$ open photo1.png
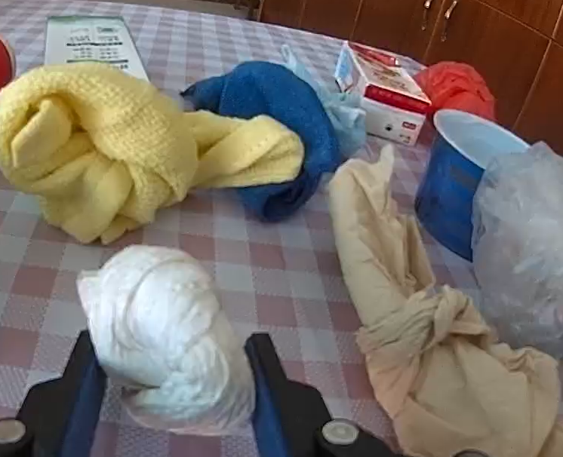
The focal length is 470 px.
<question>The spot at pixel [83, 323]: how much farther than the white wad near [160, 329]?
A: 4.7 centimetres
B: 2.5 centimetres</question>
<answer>A</answer>
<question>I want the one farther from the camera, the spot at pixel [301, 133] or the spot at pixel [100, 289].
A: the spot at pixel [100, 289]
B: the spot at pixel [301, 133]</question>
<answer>B</answer>
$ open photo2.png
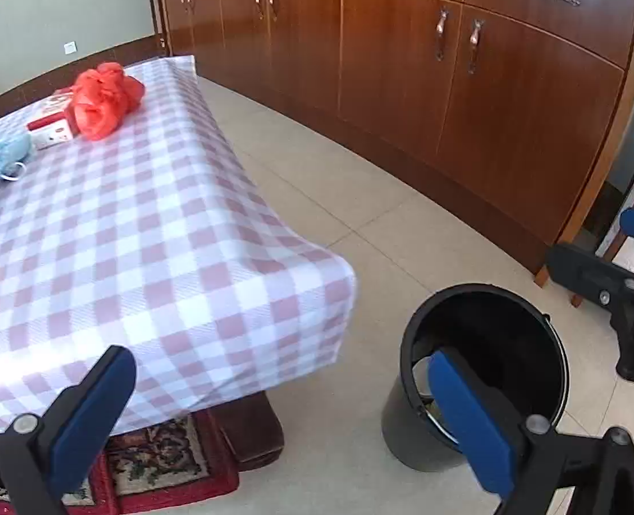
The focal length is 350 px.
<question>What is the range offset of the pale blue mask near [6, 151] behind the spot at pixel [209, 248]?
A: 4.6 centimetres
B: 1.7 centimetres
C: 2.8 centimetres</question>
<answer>A</answer>
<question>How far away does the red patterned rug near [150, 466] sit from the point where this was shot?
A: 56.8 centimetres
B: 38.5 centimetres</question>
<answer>B</answer>
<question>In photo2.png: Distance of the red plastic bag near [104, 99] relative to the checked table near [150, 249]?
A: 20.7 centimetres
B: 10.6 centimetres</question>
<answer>A</answer>
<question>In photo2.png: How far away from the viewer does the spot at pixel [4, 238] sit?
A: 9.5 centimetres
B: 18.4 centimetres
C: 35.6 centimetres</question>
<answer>B</answer>
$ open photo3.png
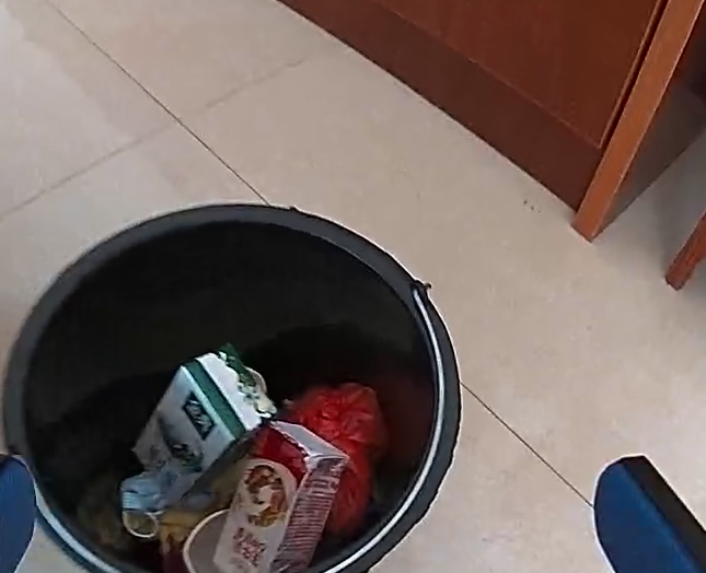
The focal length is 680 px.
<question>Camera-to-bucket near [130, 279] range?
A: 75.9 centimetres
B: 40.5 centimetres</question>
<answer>B</answer>
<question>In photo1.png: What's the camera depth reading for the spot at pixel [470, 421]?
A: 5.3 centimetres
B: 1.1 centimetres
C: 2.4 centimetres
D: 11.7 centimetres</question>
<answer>D</answer>
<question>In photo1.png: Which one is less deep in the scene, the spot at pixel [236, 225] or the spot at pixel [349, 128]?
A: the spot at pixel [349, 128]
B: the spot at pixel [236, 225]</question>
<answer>B</answer>
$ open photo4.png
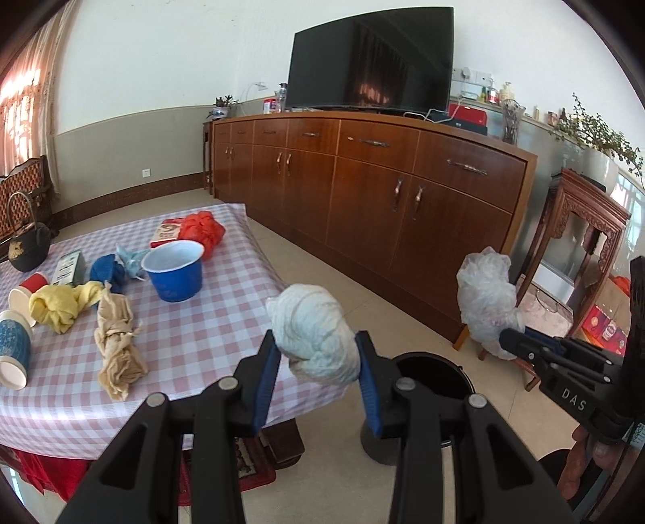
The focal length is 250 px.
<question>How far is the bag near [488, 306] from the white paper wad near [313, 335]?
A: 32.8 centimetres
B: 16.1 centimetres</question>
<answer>B</answer>
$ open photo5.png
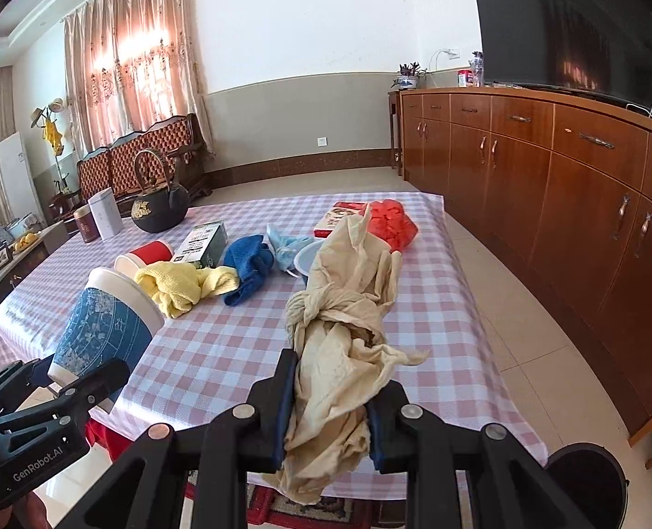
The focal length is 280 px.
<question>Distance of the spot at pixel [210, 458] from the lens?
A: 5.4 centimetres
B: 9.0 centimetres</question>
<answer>A</answer>
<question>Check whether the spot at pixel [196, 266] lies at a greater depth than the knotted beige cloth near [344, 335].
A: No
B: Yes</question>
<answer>B</answer>
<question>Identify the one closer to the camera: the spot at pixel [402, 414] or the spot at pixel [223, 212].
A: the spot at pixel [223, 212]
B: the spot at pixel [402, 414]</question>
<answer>B</answer>
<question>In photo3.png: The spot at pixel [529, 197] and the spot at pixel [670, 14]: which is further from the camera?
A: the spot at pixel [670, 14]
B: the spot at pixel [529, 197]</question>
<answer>B</answer>
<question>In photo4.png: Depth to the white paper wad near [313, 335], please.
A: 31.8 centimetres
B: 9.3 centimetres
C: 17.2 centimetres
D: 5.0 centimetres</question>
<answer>B</answer>
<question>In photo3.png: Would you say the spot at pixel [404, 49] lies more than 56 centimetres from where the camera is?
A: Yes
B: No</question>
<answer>A</answer>
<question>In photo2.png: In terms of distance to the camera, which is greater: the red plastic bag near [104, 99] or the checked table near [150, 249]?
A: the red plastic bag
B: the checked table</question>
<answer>A</answer>
